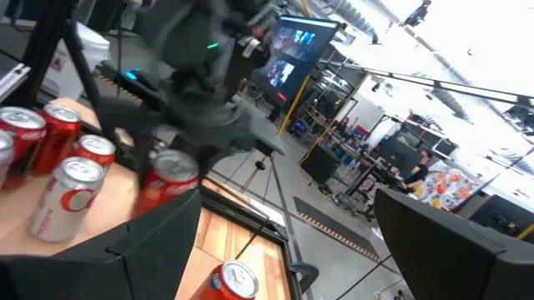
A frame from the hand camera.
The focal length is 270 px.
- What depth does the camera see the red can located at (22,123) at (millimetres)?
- About 391 mm
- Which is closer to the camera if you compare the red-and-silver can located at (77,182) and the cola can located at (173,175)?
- The cola can
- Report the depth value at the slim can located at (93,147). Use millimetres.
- About 448 mm
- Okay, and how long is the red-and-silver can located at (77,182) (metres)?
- About 0.13 m
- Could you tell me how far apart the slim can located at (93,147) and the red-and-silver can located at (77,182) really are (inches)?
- About 4 in
